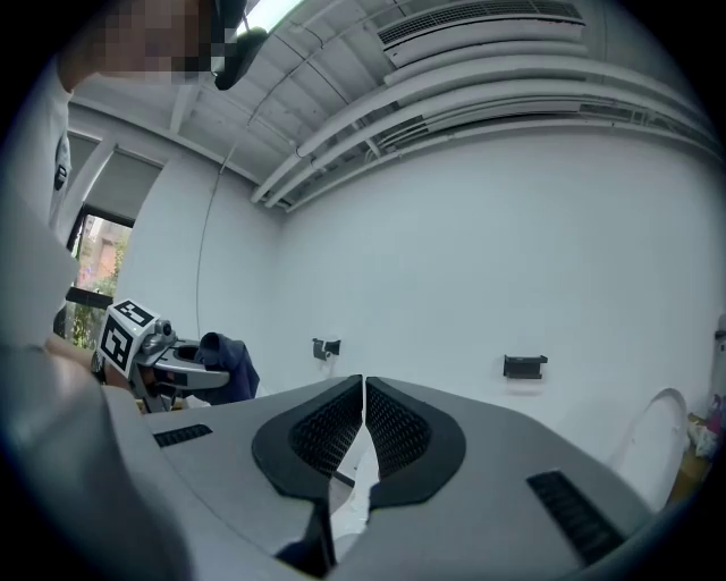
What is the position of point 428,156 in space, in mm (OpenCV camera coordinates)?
(470, -1019, 1022)

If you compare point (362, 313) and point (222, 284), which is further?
point (222, 284)

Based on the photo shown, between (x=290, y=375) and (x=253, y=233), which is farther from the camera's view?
(x=253, y=233)

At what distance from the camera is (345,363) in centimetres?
107.6

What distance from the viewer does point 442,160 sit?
949mm

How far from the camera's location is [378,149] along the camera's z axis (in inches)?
44.18

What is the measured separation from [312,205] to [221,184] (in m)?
1.081

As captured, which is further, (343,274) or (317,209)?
(317,209)

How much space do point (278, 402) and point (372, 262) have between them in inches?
42.49

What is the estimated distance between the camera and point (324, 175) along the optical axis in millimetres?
1736

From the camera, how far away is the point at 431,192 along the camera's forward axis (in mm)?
962

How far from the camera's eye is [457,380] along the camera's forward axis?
2.292ft

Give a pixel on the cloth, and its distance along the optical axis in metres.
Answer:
(229,369), 0.180 metres

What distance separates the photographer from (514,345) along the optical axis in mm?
591

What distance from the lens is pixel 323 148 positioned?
129.0 cm

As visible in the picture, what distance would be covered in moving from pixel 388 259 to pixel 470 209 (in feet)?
1.841

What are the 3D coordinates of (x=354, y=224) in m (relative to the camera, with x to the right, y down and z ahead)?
(-0.079, -0.544, 1.279)

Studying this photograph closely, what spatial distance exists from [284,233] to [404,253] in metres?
1.642
